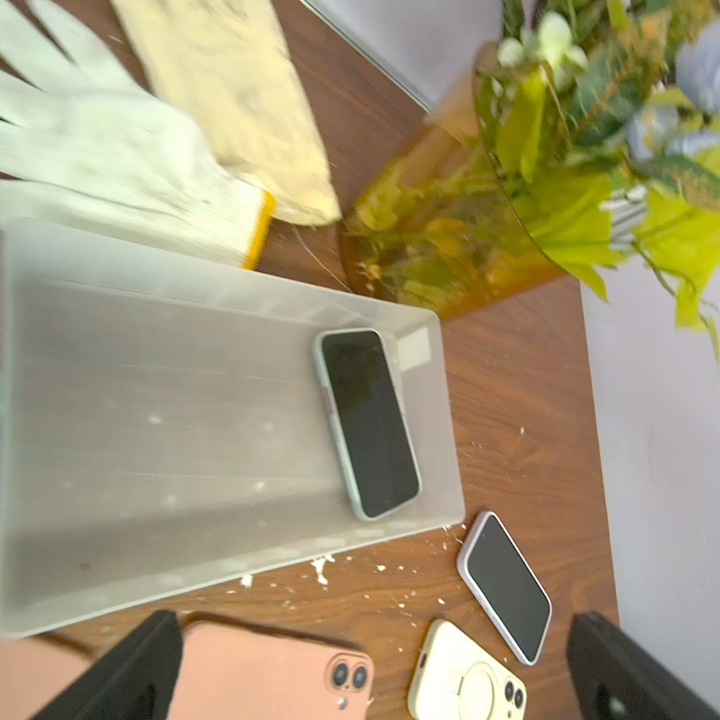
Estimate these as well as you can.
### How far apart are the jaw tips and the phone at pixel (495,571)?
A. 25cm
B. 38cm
B.

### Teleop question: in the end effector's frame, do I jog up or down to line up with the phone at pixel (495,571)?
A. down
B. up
A.

